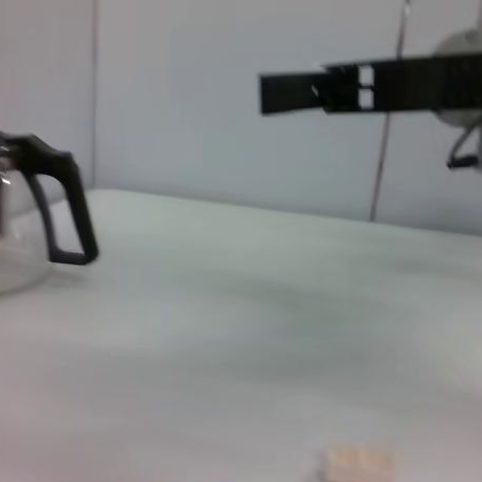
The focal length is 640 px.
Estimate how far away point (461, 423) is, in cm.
36.7
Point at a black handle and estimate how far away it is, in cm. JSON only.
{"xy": [38, 157], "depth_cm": 48.3}
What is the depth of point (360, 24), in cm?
75.4
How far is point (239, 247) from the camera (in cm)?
66.3
